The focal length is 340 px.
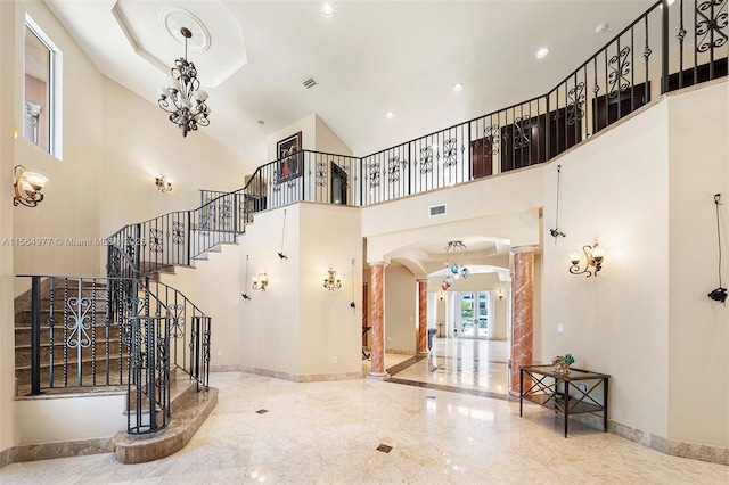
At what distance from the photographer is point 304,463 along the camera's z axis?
346cm

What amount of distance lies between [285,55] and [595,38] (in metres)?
5.65

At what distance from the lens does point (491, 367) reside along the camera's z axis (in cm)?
901

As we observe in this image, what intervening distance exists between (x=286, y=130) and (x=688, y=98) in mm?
8157

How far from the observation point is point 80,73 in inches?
284

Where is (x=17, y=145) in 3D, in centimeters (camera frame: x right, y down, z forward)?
(-538, -151, 525)

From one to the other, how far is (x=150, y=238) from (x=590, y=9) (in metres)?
10.3

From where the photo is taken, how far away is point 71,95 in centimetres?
685

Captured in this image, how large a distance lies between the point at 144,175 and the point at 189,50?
3.51 meters

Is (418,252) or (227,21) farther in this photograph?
(418,252)

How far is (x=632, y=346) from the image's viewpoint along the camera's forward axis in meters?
3.99

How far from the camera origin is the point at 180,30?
6.59 m

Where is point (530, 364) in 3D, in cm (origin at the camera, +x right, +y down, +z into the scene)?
(285, 210, 582)

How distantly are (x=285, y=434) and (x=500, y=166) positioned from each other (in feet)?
22.3

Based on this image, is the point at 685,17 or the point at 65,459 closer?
the point at 65,459

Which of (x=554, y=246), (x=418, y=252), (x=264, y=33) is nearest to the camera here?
(x=554, y=246)

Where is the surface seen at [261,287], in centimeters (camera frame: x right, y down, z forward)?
(-233, 102, 767)

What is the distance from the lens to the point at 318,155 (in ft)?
28.3

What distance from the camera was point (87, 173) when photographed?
7.37 metres

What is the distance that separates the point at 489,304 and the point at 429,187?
880cm

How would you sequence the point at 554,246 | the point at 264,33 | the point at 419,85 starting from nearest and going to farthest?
the point at 554,246 < the point at 264,33 < the point at 419,85

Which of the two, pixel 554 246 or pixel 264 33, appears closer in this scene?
pixel 554 246

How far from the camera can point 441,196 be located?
656 cm
